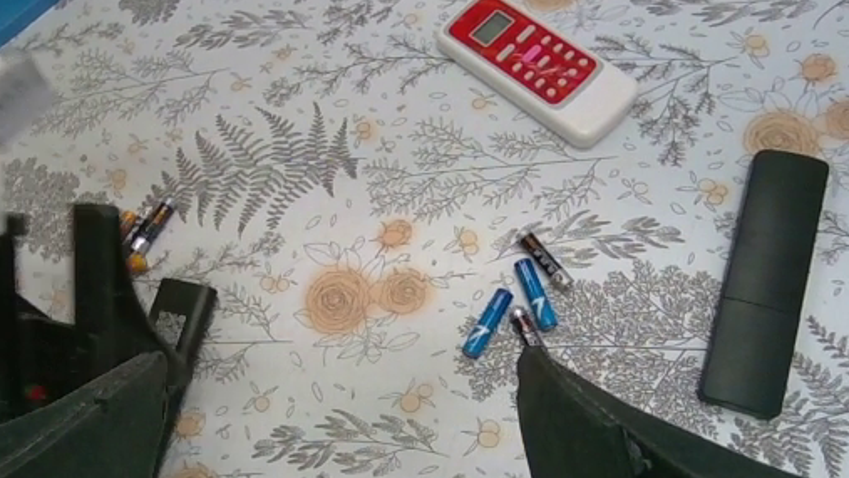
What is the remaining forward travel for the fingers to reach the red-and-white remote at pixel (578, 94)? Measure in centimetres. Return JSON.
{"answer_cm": 26.9}

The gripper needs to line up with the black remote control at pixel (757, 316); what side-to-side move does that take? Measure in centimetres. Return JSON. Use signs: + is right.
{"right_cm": 21.7}

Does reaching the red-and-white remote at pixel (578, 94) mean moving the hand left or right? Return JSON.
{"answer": "right"}

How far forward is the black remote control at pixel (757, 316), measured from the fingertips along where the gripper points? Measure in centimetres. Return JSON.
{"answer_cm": 12.9}

